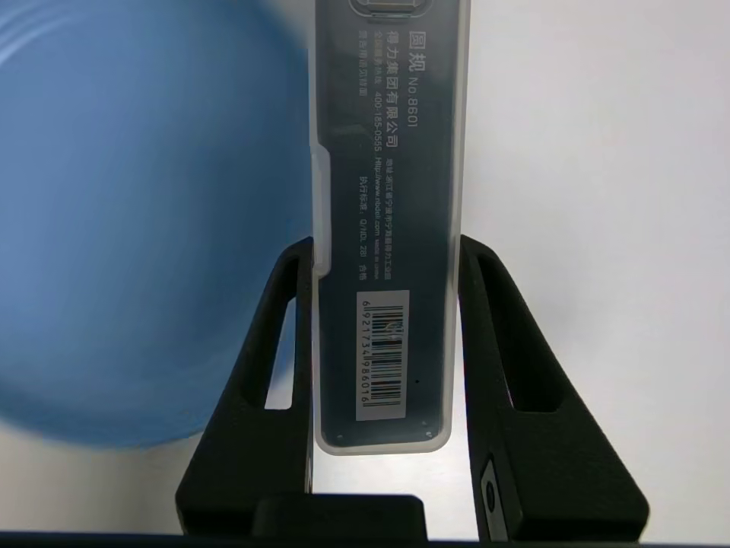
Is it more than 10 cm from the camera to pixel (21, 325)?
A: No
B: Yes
B
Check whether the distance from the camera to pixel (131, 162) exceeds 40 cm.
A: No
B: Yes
A
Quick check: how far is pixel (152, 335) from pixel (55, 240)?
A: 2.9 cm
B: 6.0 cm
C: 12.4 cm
B
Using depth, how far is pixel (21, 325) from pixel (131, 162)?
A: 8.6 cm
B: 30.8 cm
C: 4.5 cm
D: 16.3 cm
A
